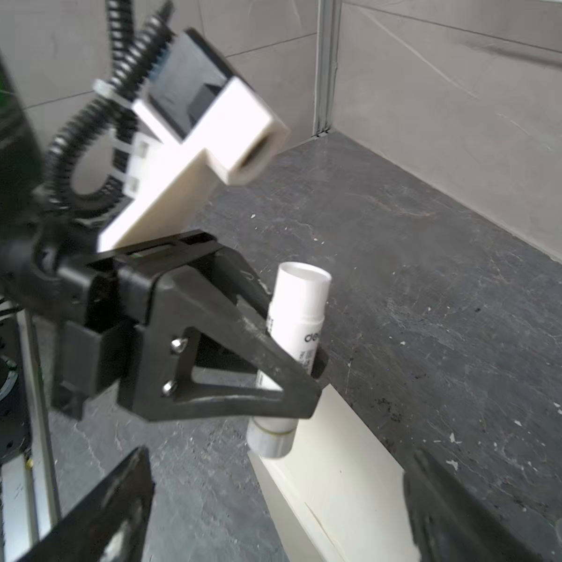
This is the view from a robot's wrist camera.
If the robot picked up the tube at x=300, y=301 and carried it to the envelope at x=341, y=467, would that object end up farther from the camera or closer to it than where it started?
farther

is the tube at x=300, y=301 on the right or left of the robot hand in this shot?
right

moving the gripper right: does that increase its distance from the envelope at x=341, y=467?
no

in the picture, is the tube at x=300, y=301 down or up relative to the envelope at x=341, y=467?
up

